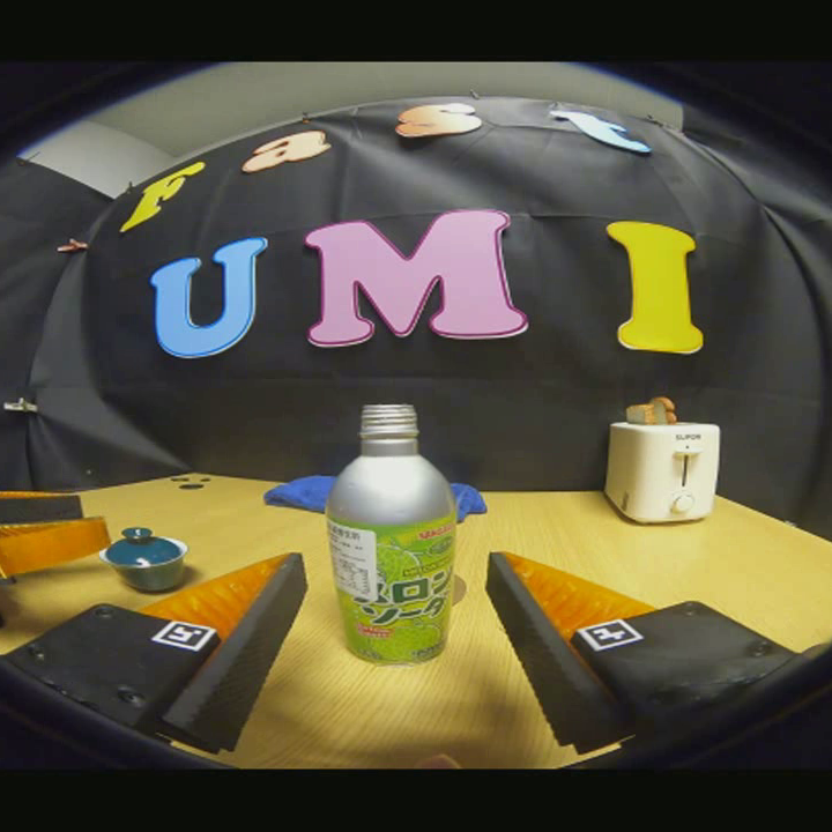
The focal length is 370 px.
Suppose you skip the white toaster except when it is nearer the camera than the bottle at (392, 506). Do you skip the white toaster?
Yes
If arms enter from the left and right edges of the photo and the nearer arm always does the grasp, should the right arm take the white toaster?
Yes
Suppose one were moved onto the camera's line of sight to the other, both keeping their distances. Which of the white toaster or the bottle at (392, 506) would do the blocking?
The bottle
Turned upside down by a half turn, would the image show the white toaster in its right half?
No
